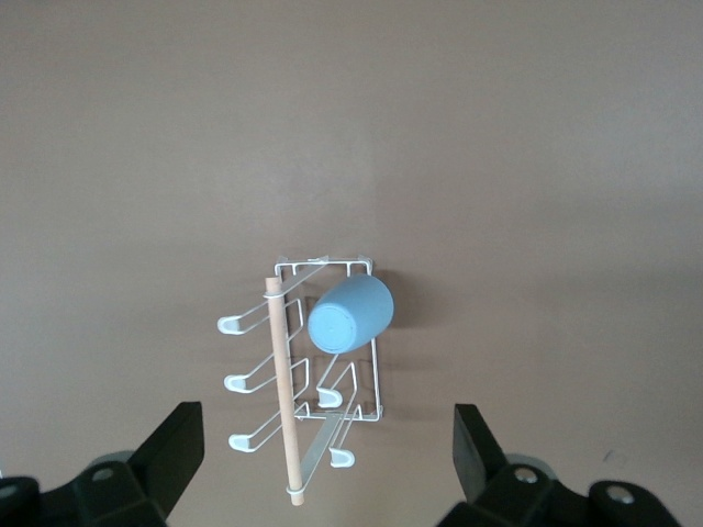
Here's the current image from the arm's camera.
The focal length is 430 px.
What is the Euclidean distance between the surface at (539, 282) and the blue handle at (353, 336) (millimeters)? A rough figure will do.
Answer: not in frame
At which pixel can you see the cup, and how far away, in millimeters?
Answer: (348, 314), 417 millimeters
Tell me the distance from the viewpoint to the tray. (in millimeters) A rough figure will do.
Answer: no tray in view
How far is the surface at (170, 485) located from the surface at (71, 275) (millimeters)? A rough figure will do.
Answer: 683 millimeters
